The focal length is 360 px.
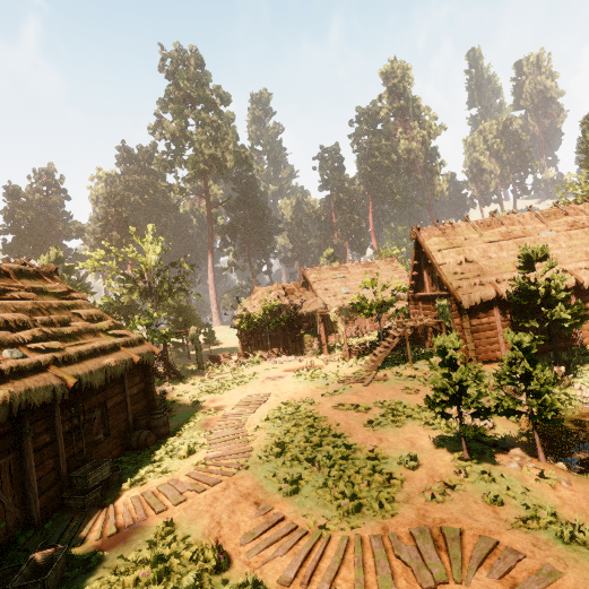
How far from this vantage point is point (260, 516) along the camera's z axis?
8.99 metres

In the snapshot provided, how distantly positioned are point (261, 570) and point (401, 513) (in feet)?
11.2

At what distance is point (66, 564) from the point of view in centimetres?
764

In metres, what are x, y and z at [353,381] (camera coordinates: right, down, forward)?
(3.03, 4.42, 18.57)

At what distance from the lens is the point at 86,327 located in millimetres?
14258

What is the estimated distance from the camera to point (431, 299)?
22577 millimetres

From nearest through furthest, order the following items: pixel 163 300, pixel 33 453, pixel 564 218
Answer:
pixel 33 453 → pixel 564 218 → pixel 163 300

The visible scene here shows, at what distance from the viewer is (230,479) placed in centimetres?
1042

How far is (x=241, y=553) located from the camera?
783cm

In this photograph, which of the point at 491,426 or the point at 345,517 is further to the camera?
the point at 491,426

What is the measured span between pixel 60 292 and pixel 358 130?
76.2 metres

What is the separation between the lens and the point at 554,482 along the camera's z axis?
9208mm

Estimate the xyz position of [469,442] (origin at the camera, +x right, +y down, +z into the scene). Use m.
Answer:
(5.63, 4.73, 11.65)

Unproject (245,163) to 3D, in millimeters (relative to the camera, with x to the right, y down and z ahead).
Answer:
(-9202, -25148, 68525)

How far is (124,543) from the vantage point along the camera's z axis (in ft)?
27.0

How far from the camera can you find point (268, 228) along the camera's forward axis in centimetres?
7464

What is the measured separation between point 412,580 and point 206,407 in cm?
1375

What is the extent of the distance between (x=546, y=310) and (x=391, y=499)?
1156cm

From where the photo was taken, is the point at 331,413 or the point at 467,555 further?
the point at 331,413

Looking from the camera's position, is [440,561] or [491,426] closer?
[440,561]

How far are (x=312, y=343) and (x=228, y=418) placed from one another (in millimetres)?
13903

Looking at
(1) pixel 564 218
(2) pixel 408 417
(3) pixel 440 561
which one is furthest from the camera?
(1) pixel 564 218

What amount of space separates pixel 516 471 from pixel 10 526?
1269 centimetres
